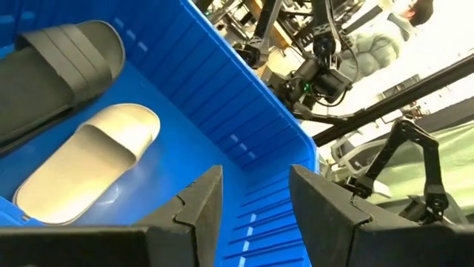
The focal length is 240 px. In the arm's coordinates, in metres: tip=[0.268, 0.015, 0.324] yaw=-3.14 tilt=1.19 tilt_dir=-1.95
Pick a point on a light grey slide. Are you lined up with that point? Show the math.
Light grey slide: at (102, 150)
Where the gripper would land if it went straight down: below the picture
Offset right in the picture ≈ -0.024 m
Offset up in the picture ≈ 0.160 m
Picture right, in the arm's axes = (cos(yaw), sin(yaw)) = (cos(-3.14), sin(-3.14)) = (-1.000, -0.002)
Picture up, in the arm's axes = (-sin(yaw), cos(yaw)) = (0.002, -1.000)
Move = offset right × picture right + offset up × picture up = -0.024 × (-1.000, -0.002) + 0.160 × (0.002, -1.000) = (0.024, -0.160) m
New position = tip + move = (0.268, 0.015) + (0.024, -0.160) = (0.292, -0.145) m
Distance to move = √(0.024² + (-0.160)²) = 0.162 m
Lined up (within 0.02 m)? 0.162 ≥ 0.02, so no
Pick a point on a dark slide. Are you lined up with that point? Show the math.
Dark slide: at (63, 66)
Where the gripper would land if it went straight down: below the picture
Offset right in the picture ≈ -0.117 m
Offset up in the picture ≈ 0.200 m
Picture right, in the arm's axes = (cos(yaw), sin(yaw)) = (cos(-3.14), sin(-3.14)) = (-1.000, -0.002)
Picture up, in the arm's axes = (-sin(yaw), cos(yaw)) = (0.002, -1.000)
Move = offset right × picture right + offset up × picture up = -0.117 × (-1.000, -0.002) + 0.200 × (0.002, -1.000) = (0.117, -0.200) m
New position = tip + move = (0.268, 0.015) + (0.117, -0.200) = (0.385, -0.185) m
Distance to move = √(0.117² + (-0.200)²) = 0.232 m
Lined up (within 0.02 m)? 0.232 ≥ 0.02, so no
